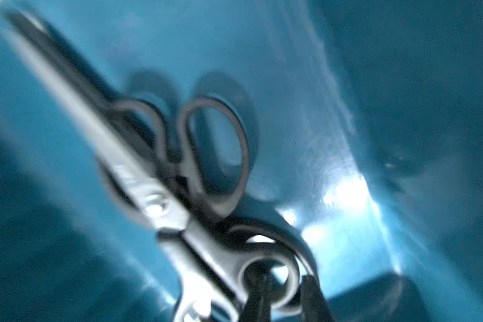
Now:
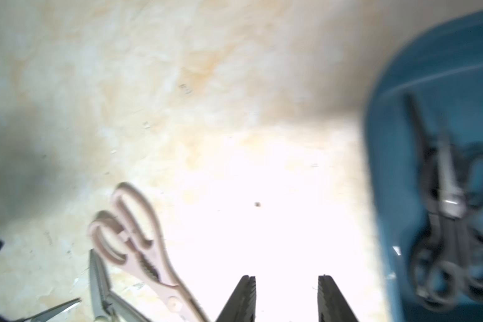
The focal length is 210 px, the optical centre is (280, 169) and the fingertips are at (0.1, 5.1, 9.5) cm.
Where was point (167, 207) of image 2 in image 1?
out of view
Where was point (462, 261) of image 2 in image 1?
[230, 293]
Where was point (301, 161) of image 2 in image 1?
out of view
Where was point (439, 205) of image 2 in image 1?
[150, 218]
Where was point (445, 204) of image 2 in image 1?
[151, 220]
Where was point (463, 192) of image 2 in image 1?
[174, 186]
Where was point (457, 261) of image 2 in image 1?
[224, 295]
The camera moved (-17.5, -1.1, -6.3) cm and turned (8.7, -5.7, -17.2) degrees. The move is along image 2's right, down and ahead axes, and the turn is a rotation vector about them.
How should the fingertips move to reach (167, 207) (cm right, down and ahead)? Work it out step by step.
Match in image 1: out of view, so can't triangulate
Depth by eye ~ 21.2 cm
Right of the camera ~ -11.5 cm
Down from the camera ~ 3.6 cm
Offset = (right, down, depth) - fingertips = (-11.5, 3.6, 21.2) - (0.1, 5.1, 9.5) = (-11.6, -1.5, 11.7) cm
Between the fingers? no
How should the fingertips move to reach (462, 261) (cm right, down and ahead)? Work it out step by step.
Match in image 1: (230, 293)
Lens distortion: small
Corrected for the turn = (230, 293) rotated by (-8.7, 5.7, 17.2) degrees = (206, 316)
Parallax in x = 206 - 462 = -256 px
Pixels from centre = 206 - 280 = -74 px
Depth = (focal length * move right - pixels from centre * move ahead) / parallax = (210 * (-17.5) - (-74) * (-6.3)) / (-256) = (-3675 - 466.2) / (-256) = -4141.2 / (-256) = 16.2 cm
Right of the camera ~ 14.1 cm
Down from the camera ~ 6.7 cm
Offset = (right, down, depth) - fingertips = (14.1, 6.7, 16.2) - (0.1, 5.1, 9.5) = (14.0, 1.6, 6.7) cm
Between the fingers? no
